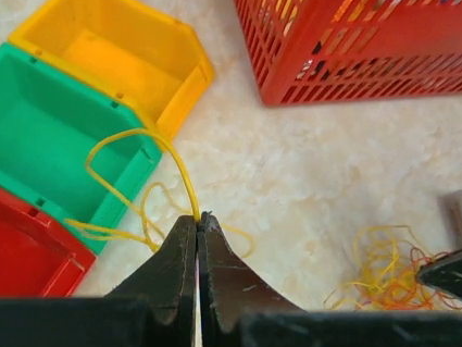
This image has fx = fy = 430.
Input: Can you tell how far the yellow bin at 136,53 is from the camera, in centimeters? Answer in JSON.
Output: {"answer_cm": 50.4}
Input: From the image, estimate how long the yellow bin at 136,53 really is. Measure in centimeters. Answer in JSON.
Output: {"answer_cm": 18.2}
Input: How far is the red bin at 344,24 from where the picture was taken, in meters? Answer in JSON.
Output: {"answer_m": 0.361}
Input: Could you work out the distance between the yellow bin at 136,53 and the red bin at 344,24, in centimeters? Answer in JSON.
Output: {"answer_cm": 24.4}
